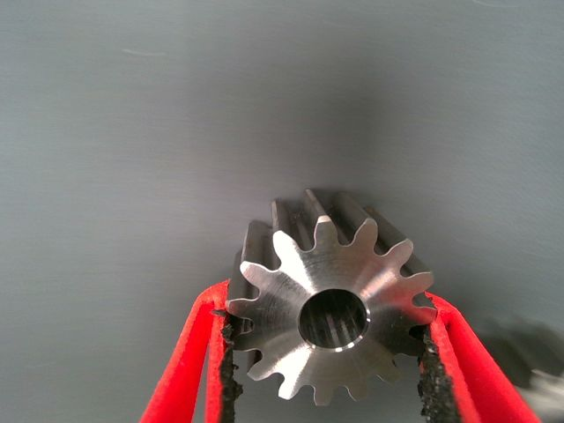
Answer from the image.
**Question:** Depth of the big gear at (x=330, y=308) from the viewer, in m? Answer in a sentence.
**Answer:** The depth of the big gear at (x=330, y=308) is 0.085 m.

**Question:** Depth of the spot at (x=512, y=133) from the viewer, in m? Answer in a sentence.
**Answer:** The depth of the spot at (x=512, y=133) is 0.099 m.

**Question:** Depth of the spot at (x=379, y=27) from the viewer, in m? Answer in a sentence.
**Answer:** The depth of the spot at (x=379, y=27) is 0.091 m.

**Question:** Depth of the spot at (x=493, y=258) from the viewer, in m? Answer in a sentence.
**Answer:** The depth of the spot at (x=493, y=258) is 0.113 m.

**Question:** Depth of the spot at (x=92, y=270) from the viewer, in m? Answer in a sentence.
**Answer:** The depth of the spot at (x=92, y=270) is 0.116 m.

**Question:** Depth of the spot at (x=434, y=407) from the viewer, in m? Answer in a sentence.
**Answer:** The depth of the spot at (x=434, y=407) is 0.070 m.

